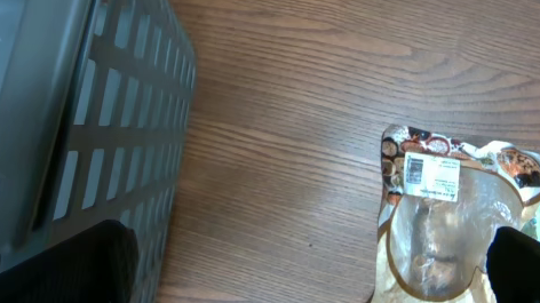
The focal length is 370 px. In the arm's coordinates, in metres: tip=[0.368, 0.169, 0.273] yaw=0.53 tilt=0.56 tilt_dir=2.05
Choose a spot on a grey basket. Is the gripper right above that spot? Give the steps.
Grey basket: pixel (70, 58)
Going straight down, the gripper lands at: (299, 174)
Error right in the image ~ -0.068 m
Error up in the image ~ 0.049 m
Image right, in the arm's axes = (cos(yaw), sin(yaw)) = (cos(0.53), sin(0.53)) = (0.863, 0.506)
Image up, in the arm's axes = (-sin(yaw), cos(yaw)) = (-0.506, 0.863)
Move = error right * image right + error up * image up = -0.068 * (0.863, 0.506) + 0.049 * (-0.506, 0.863) = (-0.083, 0.008) m
New position = tip + move = (0.368, 0.169) + (-0.083, 0.008) = (0.285, 0.177) m
Length of the move = sqrt((-0.083)**2 + 0.008**2) = 0.083 m
Lined up (within 0.02 m)? 0.083 >= 0.02, so no
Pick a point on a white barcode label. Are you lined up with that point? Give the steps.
White barcode label: pixel (430, 172)
Going straight down, the gripper lands at: (299, 174)
Error right in the image ~ 0.119 m
Error up in the image ~ 0.006 m
Image right, in the arm's axes = (cos(yaw), sin(yaw)) = (cos(0.53), sin(0.53)) = (0.863, 0.506)
Image up, in the arm's axes = (-sin(yaw), cos(yaw)) = (-0.506, 0.863)
Move = error right * image right + error up * image up = 0.119 * (0.863, 0.506) + 0.006 * (-0.506, 0.863) = (0.100, 0.065) m
New position = tip + move = (0.368, 0.169) + (0.100, 0.065) = (0.468, 0.234) m
Length of the move = sqrt(0.100**2 + 0.065**2) = 0.119 m
Lined up (within 0.02 m)? 0.119 >= 0.02, so no
